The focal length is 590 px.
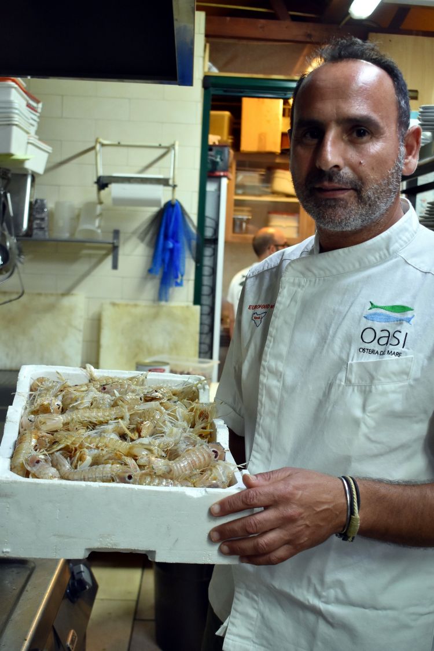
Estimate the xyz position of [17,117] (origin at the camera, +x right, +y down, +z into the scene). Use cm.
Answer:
(-101, -105, 296)

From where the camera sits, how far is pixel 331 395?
1.15m

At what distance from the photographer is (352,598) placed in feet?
3.67

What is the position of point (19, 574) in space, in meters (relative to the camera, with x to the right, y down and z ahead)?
(-0.45, 0.57, 1.34)

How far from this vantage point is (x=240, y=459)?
4.70 feet

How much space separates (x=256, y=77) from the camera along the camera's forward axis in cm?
404

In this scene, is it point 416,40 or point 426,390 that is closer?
point 426,390

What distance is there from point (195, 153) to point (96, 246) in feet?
2.99

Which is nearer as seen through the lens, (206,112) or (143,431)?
(143,431)

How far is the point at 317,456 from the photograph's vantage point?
1148 mm

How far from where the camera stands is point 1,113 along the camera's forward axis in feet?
9.66

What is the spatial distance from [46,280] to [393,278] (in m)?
3.20

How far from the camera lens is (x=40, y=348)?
3.90 metres

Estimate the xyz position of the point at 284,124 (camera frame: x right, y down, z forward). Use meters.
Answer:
(0.59, -1.77, 5.15)

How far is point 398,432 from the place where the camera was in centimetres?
109

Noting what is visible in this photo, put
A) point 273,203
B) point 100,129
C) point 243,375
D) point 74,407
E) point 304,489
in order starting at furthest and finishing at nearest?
point 273,203
point 100,129
point 243,375
point 74,407
point 304,489

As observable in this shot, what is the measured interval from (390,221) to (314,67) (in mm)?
372

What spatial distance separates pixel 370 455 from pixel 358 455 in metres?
0.02

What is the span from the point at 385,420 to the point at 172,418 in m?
0.40

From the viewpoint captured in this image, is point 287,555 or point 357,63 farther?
point 357,63

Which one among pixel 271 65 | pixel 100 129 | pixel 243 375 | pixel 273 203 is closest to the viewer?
pixel 243 375

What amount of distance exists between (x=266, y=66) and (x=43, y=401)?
427 centimetres

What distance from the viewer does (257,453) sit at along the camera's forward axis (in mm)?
1242
